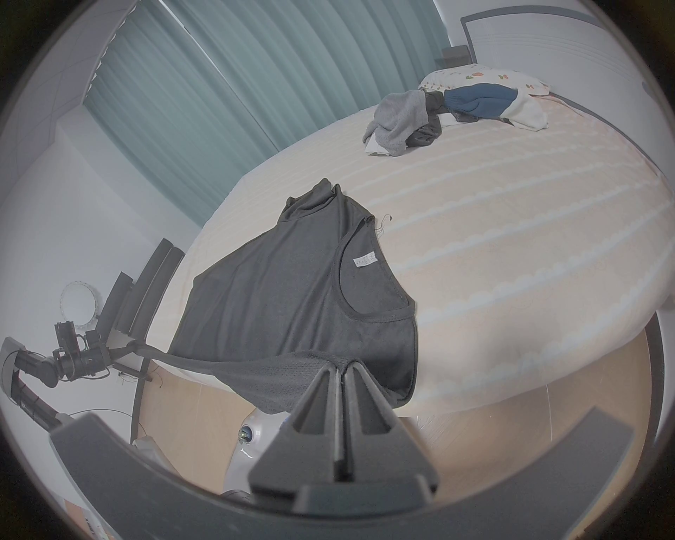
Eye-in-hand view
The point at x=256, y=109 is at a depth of 111.6cm.
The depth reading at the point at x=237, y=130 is 123.9cm.
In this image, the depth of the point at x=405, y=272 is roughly 22.3cm.
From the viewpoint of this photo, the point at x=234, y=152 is 140.8cm away.
